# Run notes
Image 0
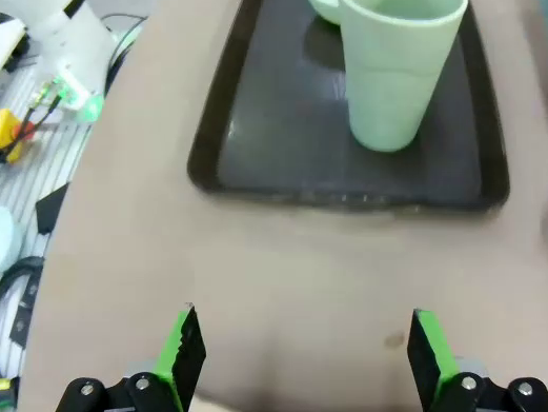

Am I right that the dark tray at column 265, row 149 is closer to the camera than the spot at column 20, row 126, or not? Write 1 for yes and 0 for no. 1
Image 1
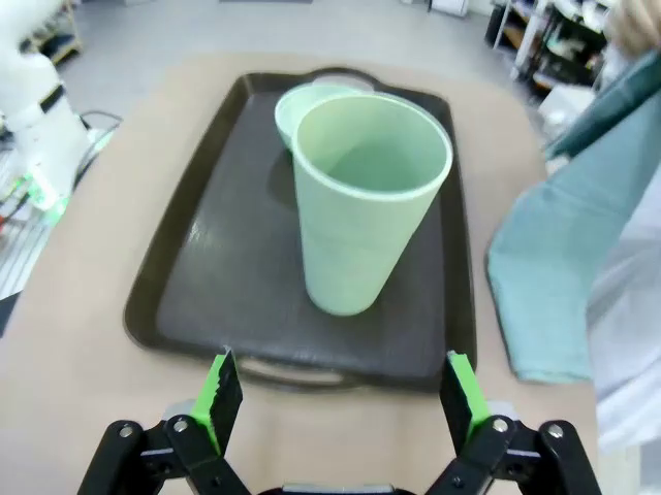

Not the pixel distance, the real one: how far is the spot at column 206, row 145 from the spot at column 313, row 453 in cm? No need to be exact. 33 centimetres
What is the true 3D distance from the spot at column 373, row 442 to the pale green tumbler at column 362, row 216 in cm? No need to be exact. 18 centimetres
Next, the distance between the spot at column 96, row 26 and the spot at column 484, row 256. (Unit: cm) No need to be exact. 407 centimetres
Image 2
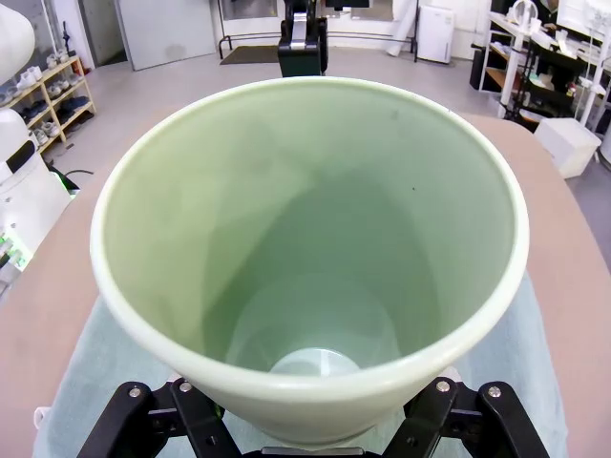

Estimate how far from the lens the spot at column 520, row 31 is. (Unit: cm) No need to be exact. 173 centimetres
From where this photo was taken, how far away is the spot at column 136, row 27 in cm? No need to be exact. 303 centimetres
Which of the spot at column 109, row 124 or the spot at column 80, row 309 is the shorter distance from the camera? the spot at column 80, row 309
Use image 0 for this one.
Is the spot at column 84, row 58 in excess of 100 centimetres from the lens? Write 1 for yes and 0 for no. 0
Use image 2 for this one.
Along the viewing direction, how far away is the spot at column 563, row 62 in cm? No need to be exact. 157 centimetres
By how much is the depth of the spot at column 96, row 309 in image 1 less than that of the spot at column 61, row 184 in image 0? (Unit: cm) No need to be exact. 28 centimetres
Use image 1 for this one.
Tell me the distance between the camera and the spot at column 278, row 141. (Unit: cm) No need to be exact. 42 centimetres
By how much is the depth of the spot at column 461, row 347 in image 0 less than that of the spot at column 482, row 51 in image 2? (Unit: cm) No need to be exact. 210 centimetres
